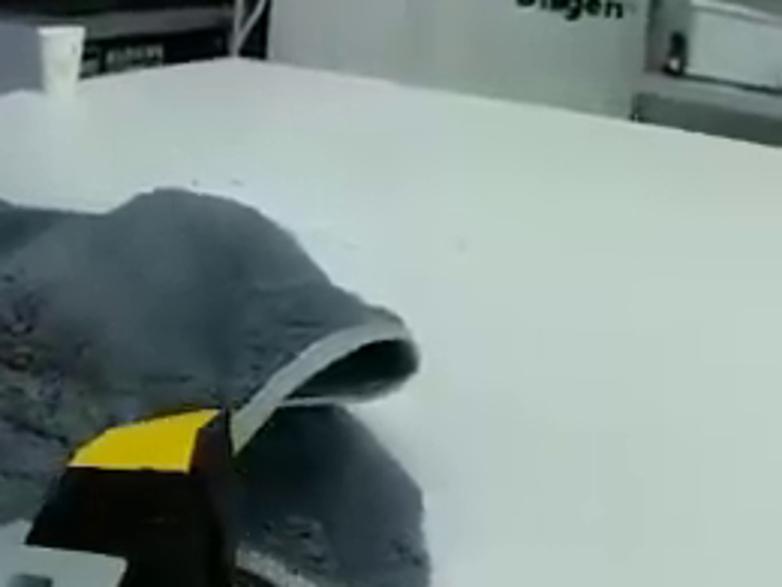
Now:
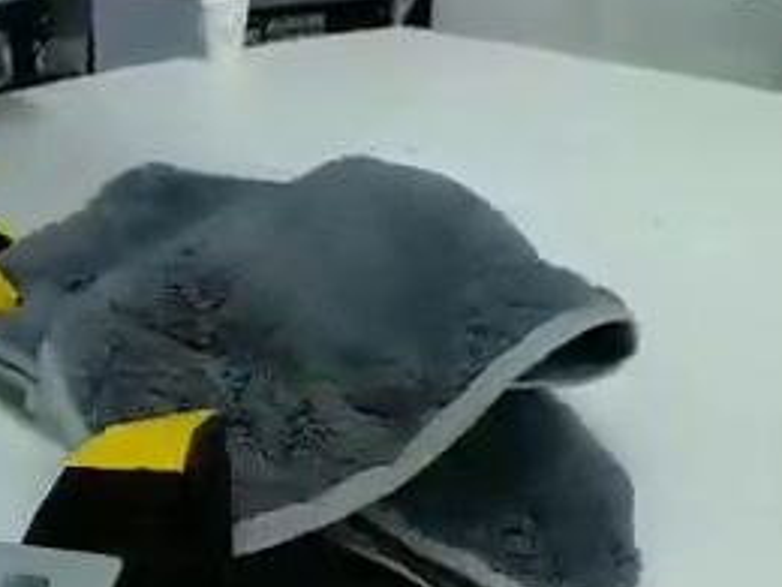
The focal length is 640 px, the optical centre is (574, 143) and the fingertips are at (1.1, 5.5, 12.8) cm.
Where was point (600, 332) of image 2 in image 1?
[374, 350]
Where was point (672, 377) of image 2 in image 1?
[467, 393]
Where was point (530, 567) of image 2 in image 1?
[322, 568]
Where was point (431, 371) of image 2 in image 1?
[223, 387]
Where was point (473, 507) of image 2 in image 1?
[268, 514]
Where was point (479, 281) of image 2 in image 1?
[261, 303]
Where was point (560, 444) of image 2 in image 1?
[348, 455]
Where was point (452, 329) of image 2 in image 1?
[236, 347]
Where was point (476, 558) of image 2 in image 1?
[275, 561]
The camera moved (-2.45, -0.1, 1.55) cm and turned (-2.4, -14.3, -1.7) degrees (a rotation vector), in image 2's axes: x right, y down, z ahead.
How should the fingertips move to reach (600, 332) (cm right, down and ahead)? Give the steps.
Same point in image 1: (374, 350)
Lens distortion: too large to triangulate
Depth by eye ≈ 20.2 cm
Right of the camera ≈ 0.8 cm
Down from the camera ≈ 6.2 cm
Offset = (right, down, depth) − fingertips = (0.8, 6.2, 20.2) − (1.1, 5.5, 12.8) = (-0.3, 0.7, 7.4) cm
Would closing now pinch that exact spot? no
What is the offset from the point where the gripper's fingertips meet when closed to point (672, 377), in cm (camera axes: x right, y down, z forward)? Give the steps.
Same point in image 1: (467, 393)
Lens distortion: too large to triangulate
Depth by eye ≈ 26.2 cm
Right of the camera ≈ 4.2 cm
Down from the camera ≈ 10.2 cm
Offset = (right, down, depth) − fingertips = (4.2, 10.2, 26.2) − (1.1, 5.5, 12.8) = (3.1, 4.7, 13.4) cm
Would closing now pinch that exact spot? no
